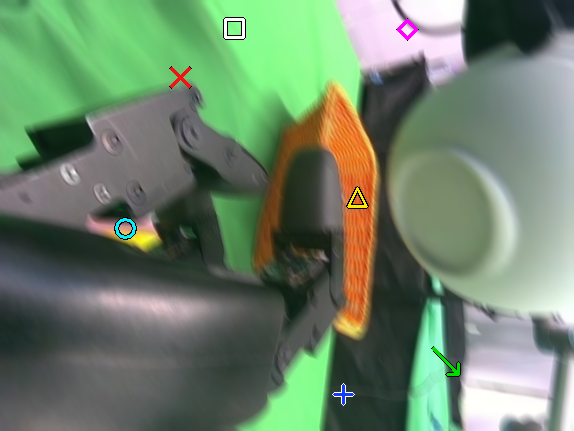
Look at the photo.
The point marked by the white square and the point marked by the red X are 12 cm apart.
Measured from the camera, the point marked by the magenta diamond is 249 cm away.
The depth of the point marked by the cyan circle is 24 cm.
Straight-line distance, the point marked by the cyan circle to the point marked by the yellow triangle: 38 cm.
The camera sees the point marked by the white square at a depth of 39 cm.
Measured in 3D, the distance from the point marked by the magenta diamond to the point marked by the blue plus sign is 252 cm.
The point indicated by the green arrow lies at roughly 111 cm from the camera.
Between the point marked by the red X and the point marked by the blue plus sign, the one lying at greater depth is the point marked by the blue plus sign.
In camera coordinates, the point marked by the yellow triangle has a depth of 55 cm.
